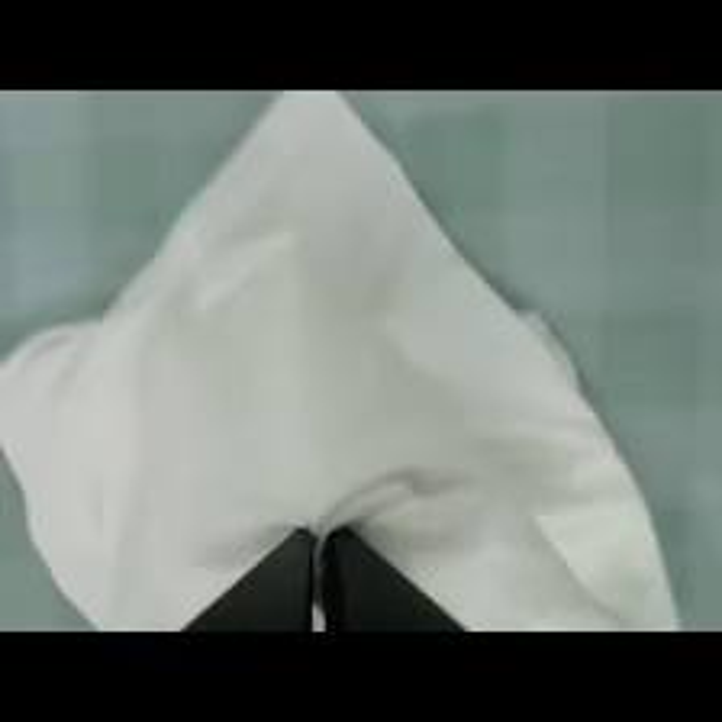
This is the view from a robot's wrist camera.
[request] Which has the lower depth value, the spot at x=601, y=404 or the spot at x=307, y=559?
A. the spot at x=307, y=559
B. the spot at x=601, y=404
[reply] A
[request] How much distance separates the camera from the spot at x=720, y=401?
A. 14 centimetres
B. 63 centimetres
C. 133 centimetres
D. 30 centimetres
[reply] D
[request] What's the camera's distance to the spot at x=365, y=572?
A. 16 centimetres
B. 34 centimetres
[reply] A
